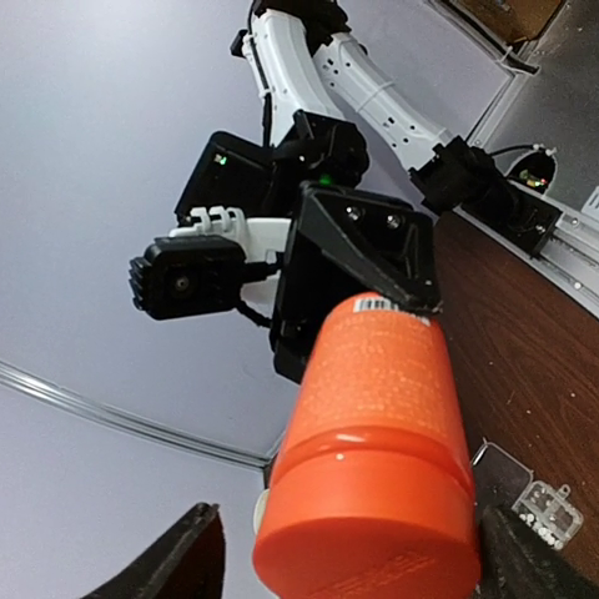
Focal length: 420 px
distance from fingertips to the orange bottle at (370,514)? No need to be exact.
3 centimetres
